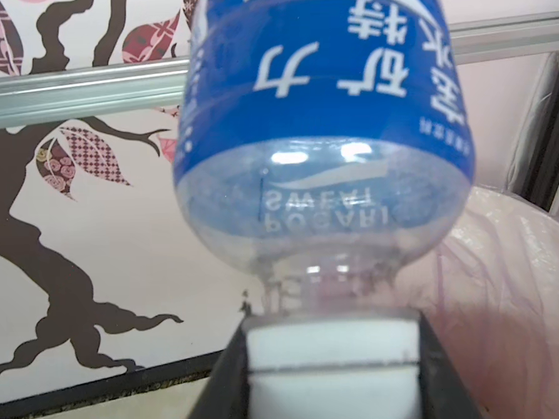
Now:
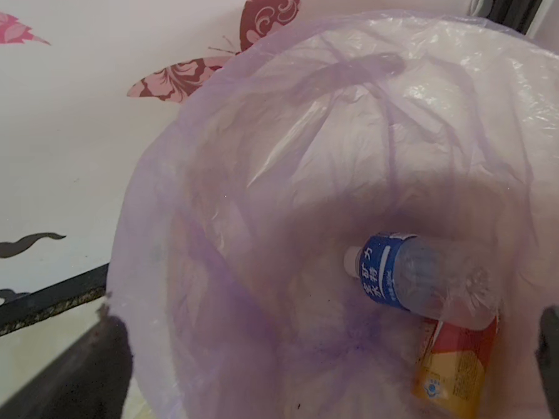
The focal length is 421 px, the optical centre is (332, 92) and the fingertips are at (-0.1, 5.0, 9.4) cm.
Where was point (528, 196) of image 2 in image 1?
[543, 327]
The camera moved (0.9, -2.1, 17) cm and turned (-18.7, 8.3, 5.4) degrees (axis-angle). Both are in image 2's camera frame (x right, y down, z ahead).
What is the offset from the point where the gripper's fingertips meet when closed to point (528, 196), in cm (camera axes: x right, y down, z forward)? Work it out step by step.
Same point in image 1: (543, 327)
Lens distortion: small
Corrected for the turn = (543, 327) rotated by (18.7, -8.3, -5.4) degrees = (466, 148)
Shift in x = 466 - 528 = -62 px
Pixels from centre = 466 - 332 = 134 px
Depth = (focal length * move right - pixels from centre * move ahead) / shift = (421 * 0.9 - 134 * 17) / (-62) = (378.9 - 2278) / (-62) = -1899.1 / (-62) = 30.6 cm
Right of the camera ≈ 14.2 cm
Down from the camera ≈ 7.1 cm
Offset = (right, down, depth) - fingertips = (14.2, 7.1, 30.6) - (-0.1, 5.0, 9.4) = (14.3, 2.1, 21.2) cm
Would the fingertips close on that exact spot? no
